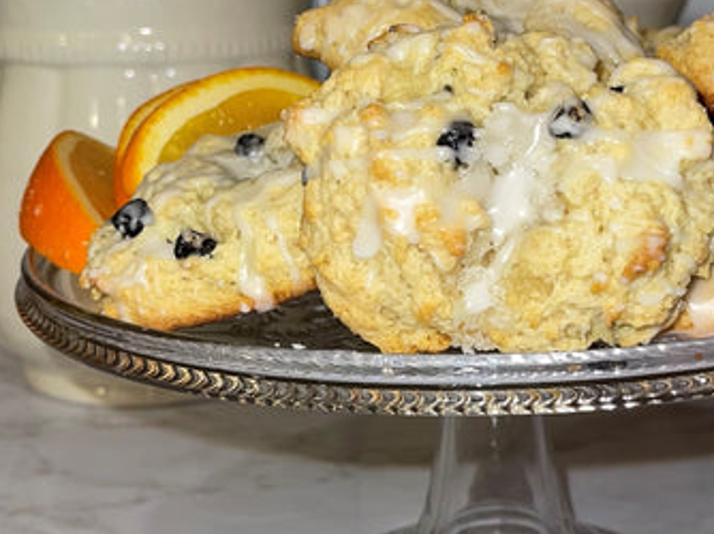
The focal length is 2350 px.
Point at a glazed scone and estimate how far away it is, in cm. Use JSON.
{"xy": [507, 191], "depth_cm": 63.0}
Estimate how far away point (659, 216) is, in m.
0.629
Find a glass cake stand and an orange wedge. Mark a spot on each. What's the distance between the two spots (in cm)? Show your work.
Glass cake stand: at (486, 515), depth ≈ 76.8 cm
Orange wedge: at (202, 118), depth ≈ 75.6 cm
Difference across the image ≈ 15.8 cm
Depth difference = 76.8 - 75.6 = 1.2 cm
Straight-line distance = sqrt(difference across the image^2 + depth difference^2) = sqrt(15.8^2 + 1.2^2) = 15.8 cm
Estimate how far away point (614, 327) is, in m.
0.637
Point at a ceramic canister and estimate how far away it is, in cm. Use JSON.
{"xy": [101, 43], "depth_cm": 90.1}
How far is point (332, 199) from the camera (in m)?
0.633
